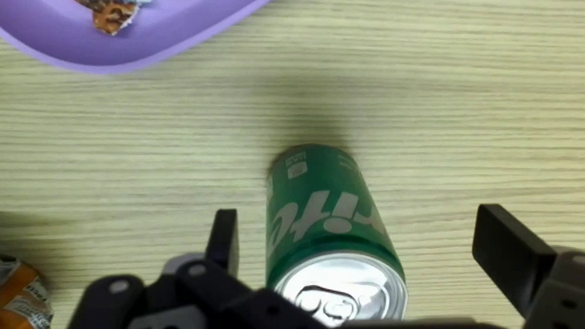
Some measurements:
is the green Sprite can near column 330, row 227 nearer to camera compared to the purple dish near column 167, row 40 Yes.
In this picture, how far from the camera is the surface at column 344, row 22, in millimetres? Measured from the camera, the surface at column 344, row 22 is 228 millimetres away.
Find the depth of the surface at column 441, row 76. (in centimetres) The depth of the surface at column 441, row 76 is 24.4 centimetres.
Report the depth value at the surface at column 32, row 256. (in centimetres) From where the picture was taken, the surface at column 32, row 256 is about 27.1 centimetres away.
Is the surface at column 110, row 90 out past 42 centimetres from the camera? No.
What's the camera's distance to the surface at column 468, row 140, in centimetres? The surface at column 468, row 140 sits 26.1 centimetres from the camera.
